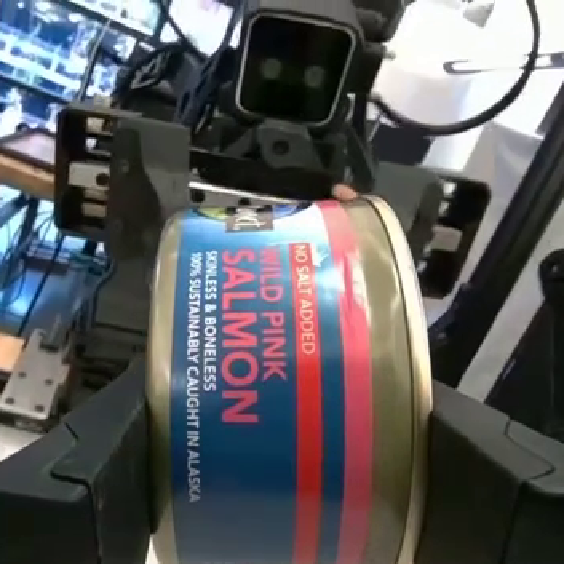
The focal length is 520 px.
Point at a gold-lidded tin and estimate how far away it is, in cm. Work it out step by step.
Position in the image: (293, 385)
Endpoints: (149, 385), (430, 385)
Size in pixels = 430 - 149 = 281 px
Actual size ~ 4.4 cm
Depth = focal length * actual size / size in pixels = 520 * 4.4 / 281 = 8.1 cm
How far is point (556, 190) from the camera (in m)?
0.500
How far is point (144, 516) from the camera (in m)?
0.083
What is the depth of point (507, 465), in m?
0.061
